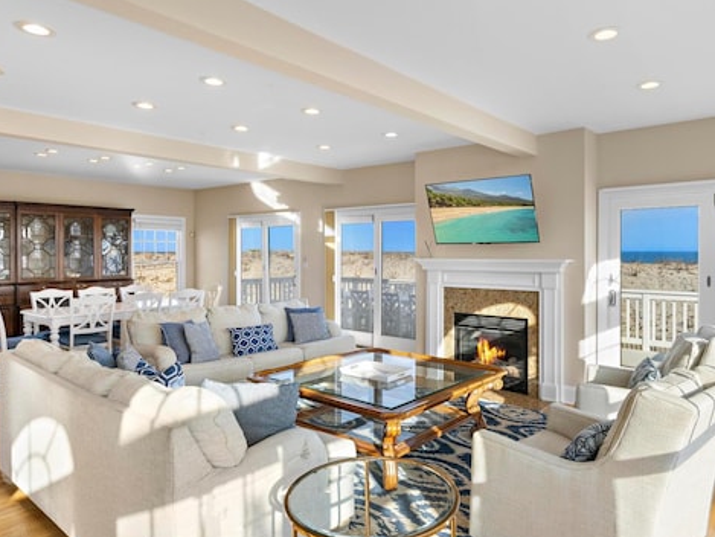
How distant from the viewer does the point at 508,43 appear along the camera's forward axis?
105 inches

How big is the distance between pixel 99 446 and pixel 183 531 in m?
0.55

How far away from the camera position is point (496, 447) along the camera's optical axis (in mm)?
2224

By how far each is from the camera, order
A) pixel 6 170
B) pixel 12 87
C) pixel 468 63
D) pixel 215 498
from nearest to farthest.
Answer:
pixel 215 498 → pixel 468 63 → pixel 12 87 → pixel 6 170

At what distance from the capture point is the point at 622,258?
460 centimetres

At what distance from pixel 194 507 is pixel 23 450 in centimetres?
150

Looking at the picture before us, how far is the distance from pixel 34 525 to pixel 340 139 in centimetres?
388

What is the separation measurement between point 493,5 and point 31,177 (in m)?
7.46

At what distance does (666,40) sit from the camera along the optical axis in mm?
2605

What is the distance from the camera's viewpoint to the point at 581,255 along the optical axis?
4.51 m

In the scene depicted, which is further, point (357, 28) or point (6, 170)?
point (6, 170)

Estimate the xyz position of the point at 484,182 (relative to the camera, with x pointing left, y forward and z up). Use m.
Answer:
(-1.29, 4.98, 0.88)

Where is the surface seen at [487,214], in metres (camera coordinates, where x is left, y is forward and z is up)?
(-1.33, 5.04, 0.56)

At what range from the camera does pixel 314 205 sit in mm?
7367

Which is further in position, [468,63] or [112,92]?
[112,92]

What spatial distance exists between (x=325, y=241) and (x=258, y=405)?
16.7 feet

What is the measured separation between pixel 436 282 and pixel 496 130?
1.96 m

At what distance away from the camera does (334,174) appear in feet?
22.8

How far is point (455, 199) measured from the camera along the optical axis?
5222 millimetres

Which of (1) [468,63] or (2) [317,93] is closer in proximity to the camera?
(1) [468,63]

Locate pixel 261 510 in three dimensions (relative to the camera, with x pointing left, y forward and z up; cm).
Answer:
(39, 215, -100)

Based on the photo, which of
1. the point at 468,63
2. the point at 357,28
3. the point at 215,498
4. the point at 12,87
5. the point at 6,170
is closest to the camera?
the point at 215,498

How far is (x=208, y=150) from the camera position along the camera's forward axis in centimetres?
547
